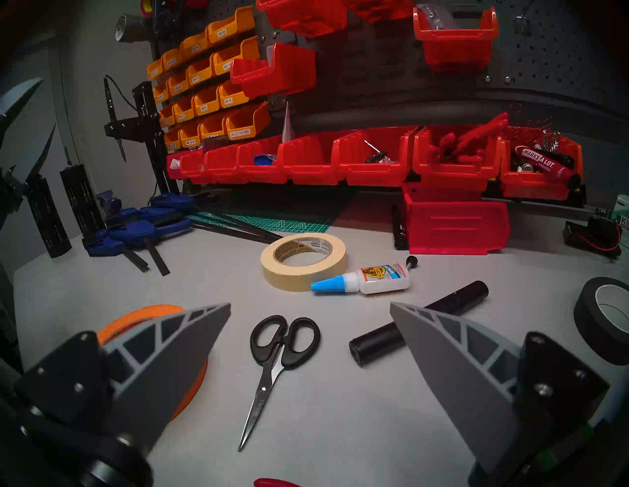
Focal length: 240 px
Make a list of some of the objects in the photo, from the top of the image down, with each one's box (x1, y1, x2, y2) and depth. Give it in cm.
red plastic bin: [256, 0, 347, 38]; 32.4 cm
red plastic bin: [413, 7, 499, 72]; 24.8 cm
red plastic bin: [230, 43, 316, 99]; 39.8 cm
red plastic bin: [413, 125, 502, 193]; 29.3 cm
red plastic bin: [332, 126, 419, 187]; 36.6 cm
red plastic bin: [500, 127, 583, 201]; 23.5 cm
red plastic bin: [277, 131, 350, 185]; 44.9 cm
red plastic bin: [237, 135, 288, 184]; 42.5 cm
red plastic bin: [204, 144, 248, 184]; 52.9 cm
red plastic bin: [180, 149, 215, 184]; 57.0 cm
red plastic bin: [403, 182, 510, 255]; 29.8 cm
green cutting mat: [189, 212, 334, 233]; 45.8 cm
beige masking tape roll: [261, 233, 346, 291]; 28.1 cm
glue bottle: [311, 256, 418, 294]; 25.5 cm
black cylindrical tube: [349, 281, 488, 366]; 18.5 cm
orange ring: [97, 305, 208, 421]; 20.2 cm
black scissors: [238, 315, 321, 452]; 20.4 cm

